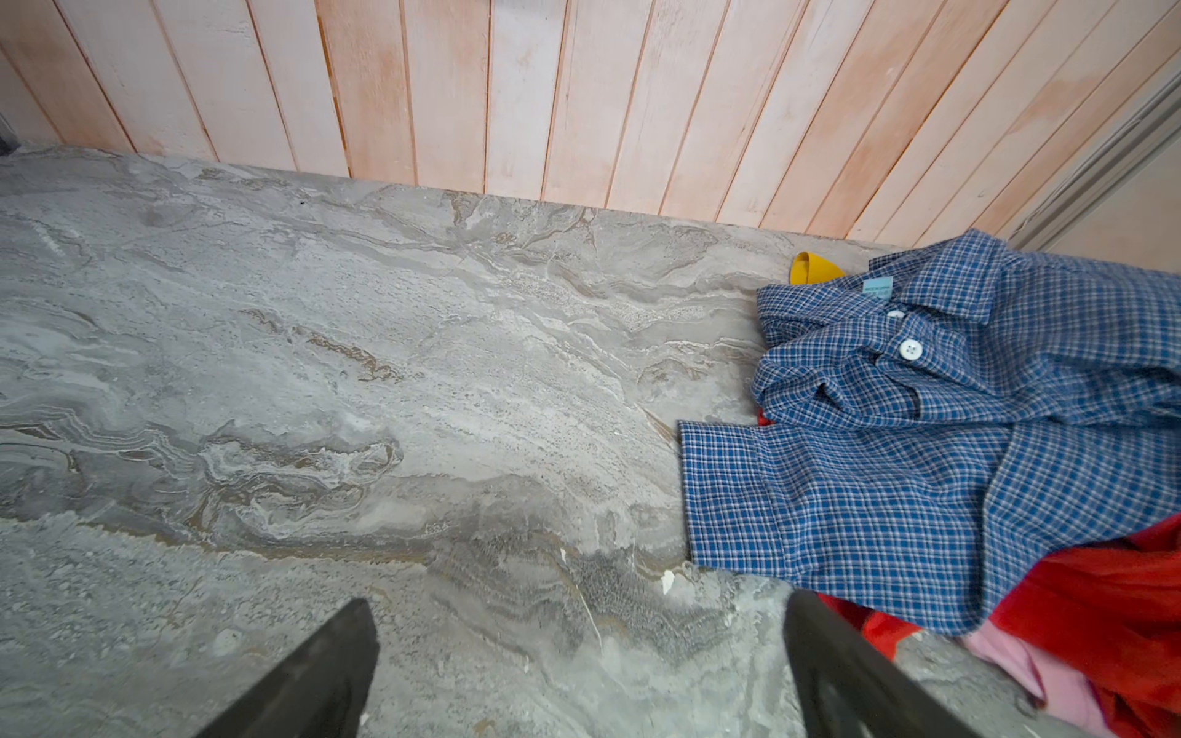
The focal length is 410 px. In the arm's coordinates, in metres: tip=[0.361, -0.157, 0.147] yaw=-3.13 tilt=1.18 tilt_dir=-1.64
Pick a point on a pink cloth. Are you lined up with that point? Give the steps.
Pink cloth: at (1052, 680)
Spot straight below the gripper: (522, 693)
Gap right in the image ≈ 0.291 m
Gap up in the image ≈ 0.006 m
Image right, in the arm's axes = (cos(yaw), sin(yaw)) = (cos(-3.13), sin(-3.13)) = (-1.000, -0.012)
Image up, in the arm's axes = (-sin(yaw), cos(yaw)) = (0.012, -1.000)
Move = gap right × image right + gap up × image up = 0.291 × (-1.000, -0.012) + 0.006 × (0.012, -1.000) = (-0.291, -0.009) m
Goal = tip + move = (0.361, -0.157) + (-0.291, -0.009) = (0.070, -0.166) m
Length of the move = √((-0.291)² + (-0.009)²) = 0.291 m
Lined up (within 0.02 m)? 0.291 ≥ 0.02, so no
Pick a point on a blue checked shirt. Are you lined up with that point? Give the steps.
Blue checked shirt: at (978, 452)
Spot straight below the gripper: (522, 693)
Gap right in the image ≈ 0.257 m
Gap up in the image ≈ 0.104 m
Image right, in the arm's axes = (cos(yaw), sin(yaw)) = (cos(-3.13), sin(-3.13)) = (-1.000, -0.012)
Image up, in the arm's axes = (-sin(yaw), cos(yaw)) = (0.012, -1.000)
Move = gap right × image right + gap up × image up = 0.257 × (-1.000, -0.012) + 0.104 × (0.012, -1.000) = (-0.256, -0.107) m
Goal = tip + move = (0.361, -0.157) + (-0.256, -0.107) = (0.105, -0.264) m
Length of the move = √((-0.256)² + (-0.107)²) = 0.277 m
Lined up (within 0.02 m)? 0.277 ≥ 0.02, so no
